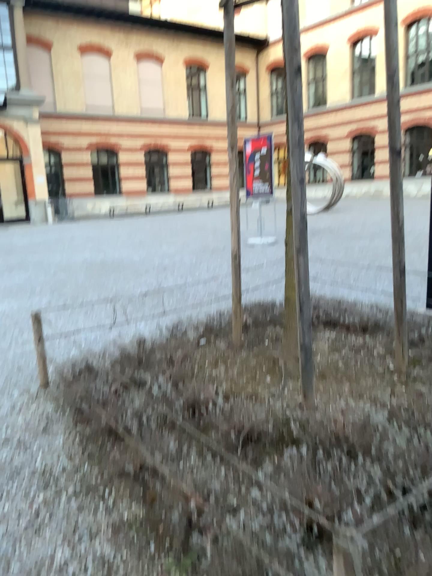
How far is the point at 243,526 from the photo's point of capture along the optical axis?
1970 millimetres

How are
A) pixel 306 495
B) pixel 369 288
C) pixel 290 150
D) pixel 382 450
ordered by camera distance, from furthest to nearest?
pixel 369 288
pixel 290 150
pixel 382 450
pixel 306 495

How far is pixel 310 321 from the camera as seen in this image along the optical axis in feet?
12.6

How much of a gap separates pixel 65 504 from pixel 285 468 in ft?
3.49

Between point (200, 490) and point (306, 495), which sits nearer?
point (306, 495)

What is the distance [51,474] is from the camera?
249 cm

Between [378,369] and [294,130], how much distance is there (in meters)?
1.61

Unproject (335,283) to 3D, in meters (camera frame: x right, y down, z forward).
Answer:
(1.24, 0.02, 4.93)

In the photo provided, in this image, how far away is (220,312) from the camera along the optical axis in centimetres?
412

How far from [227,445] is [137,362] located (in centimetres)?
93

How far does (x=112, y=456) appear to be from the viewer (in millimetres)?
2574

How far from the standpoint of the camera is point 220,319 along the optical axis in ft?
13.1

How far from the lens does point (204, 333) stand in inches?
148

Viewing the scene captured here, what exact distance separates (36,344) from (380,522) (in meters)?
2.66

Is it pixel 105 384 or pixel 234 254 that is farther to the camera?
pixel 234 254

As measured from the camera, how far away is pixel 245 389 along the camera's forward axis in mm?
2898

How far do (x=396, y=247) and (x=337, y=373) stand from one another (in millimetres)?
894

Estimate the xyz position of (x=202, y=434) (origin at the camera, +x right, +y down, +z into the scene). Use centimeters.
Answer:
(-7, 81, 255)

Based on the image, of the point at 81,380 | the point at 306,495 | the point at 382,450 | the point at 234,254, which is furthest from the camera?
the point at 234,254

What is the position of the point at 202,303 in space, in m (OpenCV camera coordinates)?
(-0.11, 0.20, 4.38)

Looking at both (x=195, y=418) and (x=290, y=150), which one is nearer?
(x=195, y=418)

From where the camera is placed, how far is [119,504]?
7.31 feet

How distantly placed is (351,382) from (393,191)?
118cm
